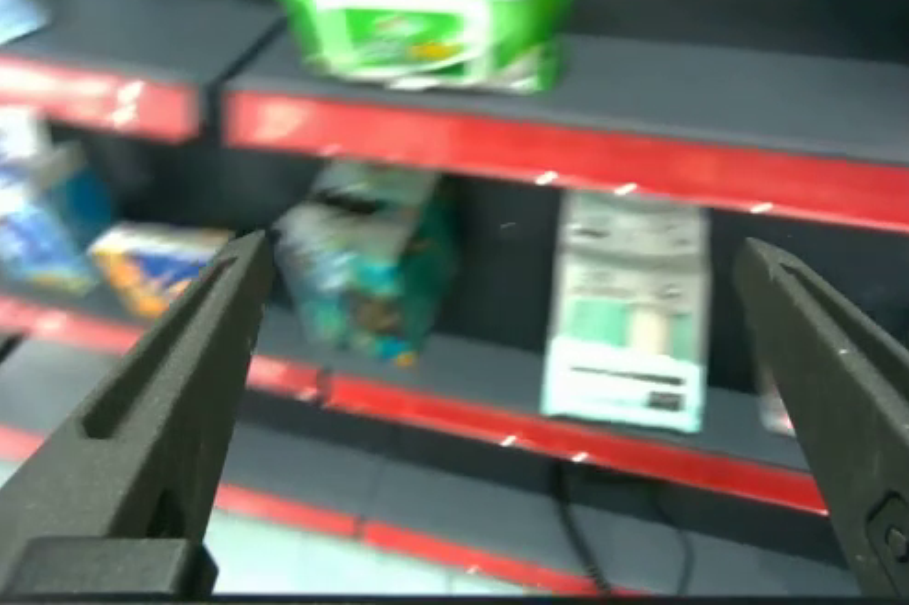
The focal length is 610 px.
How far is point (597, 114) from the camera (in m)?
0.416
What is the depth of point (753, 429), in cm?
67.9
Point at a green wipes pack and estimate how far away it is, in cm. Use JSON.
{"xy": [427, 6], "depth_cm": 39.1}
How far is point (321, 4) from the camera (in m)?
0.406
